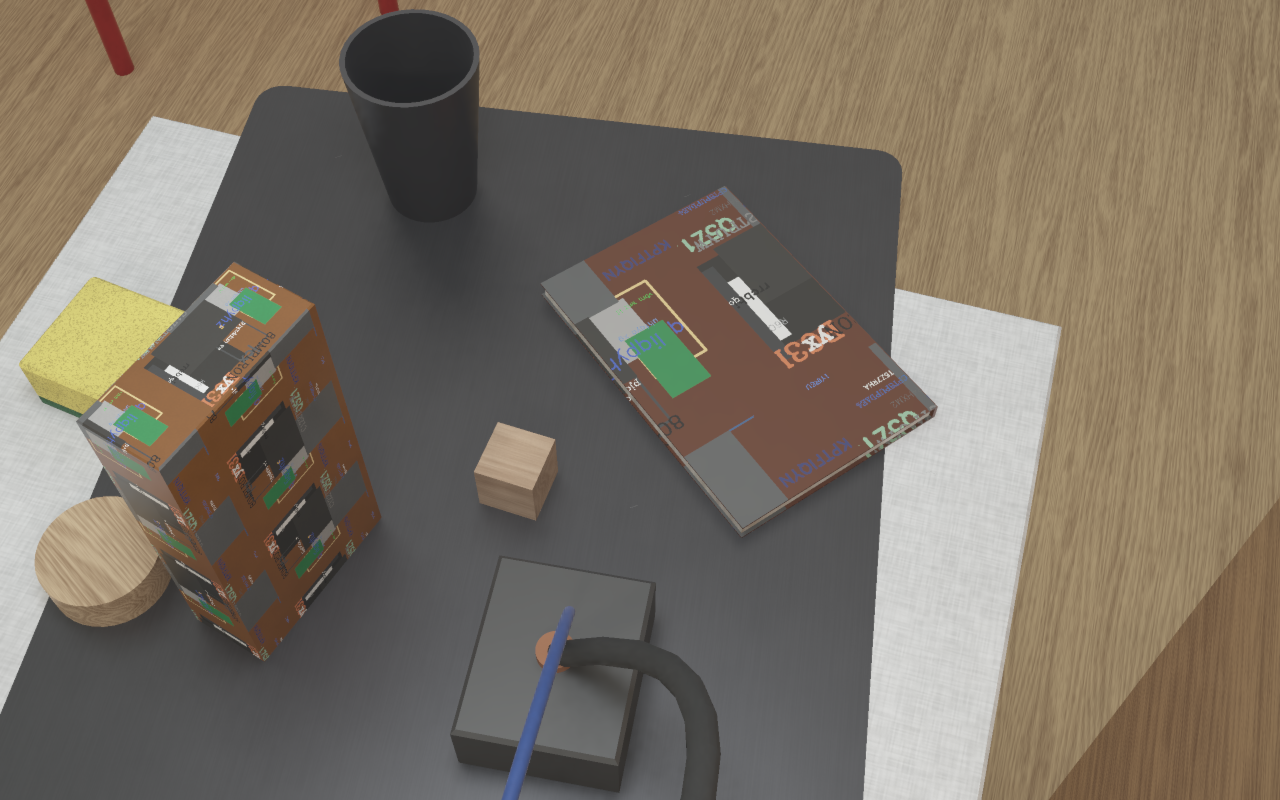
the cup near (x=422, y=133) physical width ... 65 millimetres
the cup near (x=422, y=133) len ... 115 millimetres
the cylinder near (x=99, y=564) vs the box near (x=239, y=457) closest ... the box
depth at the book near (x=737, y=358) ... 744 millimetres
